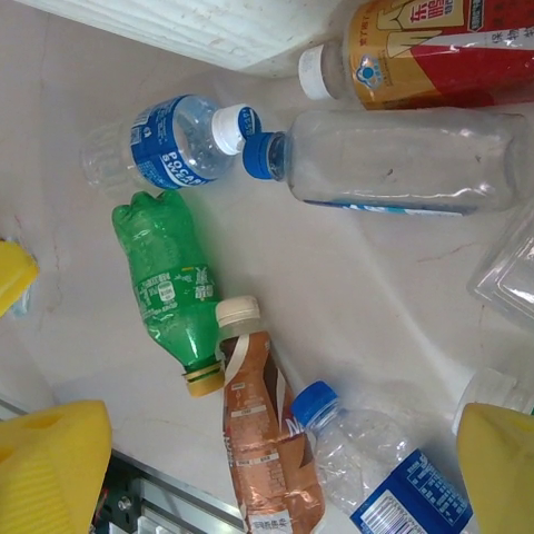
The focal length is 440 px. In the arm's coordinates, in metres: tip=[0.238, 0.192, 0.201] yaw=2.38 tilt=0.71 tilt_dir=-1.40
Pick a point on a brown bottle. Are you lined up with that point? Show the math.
Brown bottle: pixel (258, 445)
Where the gripper would land if it went straight down: (472, 309)
Offset right in the image ~ -0.115 m
Offset up in the image ~ -0.092 m
Image right, in the arm's axes = (cos(yaw), sin(yaw)) = (cos(2.38), sin(2.38)) = (-0.724, 0.690)
Image up, in the arm's axes = (-sin(yaw), cos(yaw)) = (-0.690, -0.724)
Move = offset right * image right + offset up * image up = -0.115 * (-0.724, 0.690) + (-0.092) * (-0.690, -0.724) = (0.147, -0.013) m
New position = tip + move = (0.238, 0.192) + (0.147, -0.013) = (0.385, 0.179) m
Length of the move = sqrt(0.147**2 + (-0.013)**2) = 0.148 m
Lined up (within 0.02 m)? 0.148 >= 0.02, so no
